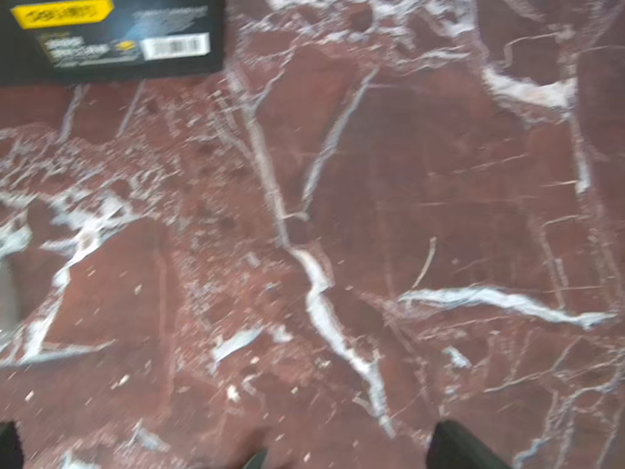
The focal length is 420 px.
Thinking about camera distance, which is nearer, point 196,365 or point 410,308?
point 196,365

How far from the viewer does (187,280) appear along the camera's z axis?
26.1cm

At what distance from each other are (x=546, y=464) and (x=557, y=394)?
0.037 m

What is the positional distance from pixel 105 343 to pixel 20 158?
138 mm

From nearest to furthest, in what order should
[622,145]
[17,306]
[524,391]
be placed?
[17,306], [524,391], [622,145]

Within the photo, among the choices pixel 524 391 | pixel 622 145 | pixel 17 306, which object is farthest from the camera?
pixel 622 145

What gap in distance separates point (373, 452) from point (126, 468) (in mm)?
142

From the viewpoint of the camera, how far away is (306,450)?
25.3cm

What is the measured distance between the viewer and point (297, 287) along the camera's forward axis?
0.275 meters

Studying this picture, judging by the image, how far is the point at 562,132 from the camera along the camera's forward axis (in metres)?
0.341

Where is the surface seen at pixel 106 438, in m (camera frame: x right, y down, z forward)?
(-0.120, 0.111, 0.230)

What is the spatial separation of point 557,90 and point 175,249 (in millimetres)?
301

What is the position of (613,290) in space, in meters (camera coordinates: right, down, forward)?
(0.184, 0.031, 0.316)

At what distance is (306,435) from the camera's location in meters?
0.255

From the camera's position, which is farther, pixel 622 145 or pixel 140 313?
pixel 622 145

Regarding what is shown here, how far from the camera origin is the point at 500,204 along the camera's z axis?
31.7cm

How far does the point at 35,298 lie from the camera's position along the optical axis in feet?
0.784

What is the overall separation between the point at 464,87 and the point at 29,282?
0.334 metres

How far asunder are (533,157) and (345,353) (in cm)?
18.7

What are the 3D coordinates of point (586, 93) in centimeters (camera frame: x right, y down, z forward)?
(19.5, -9.8, 35.4)

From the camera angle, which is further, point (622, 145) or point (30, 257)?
point (622, 145)

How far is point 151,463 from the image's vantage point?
23.3 cm

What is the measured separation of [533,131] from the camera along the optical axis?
337 mm
